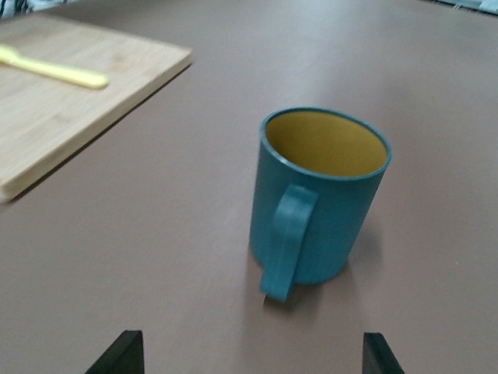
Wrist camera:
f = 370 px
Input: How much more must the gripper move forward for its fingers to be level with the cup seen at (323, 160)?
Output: 4.4 in
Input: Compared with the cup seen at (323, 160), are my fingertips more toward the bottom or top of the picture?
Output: bottom
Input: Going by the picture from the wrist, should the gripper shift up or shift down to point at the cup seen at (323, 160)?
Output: up
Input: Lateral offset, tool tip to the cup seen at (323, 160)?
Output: 1.7 in to the right
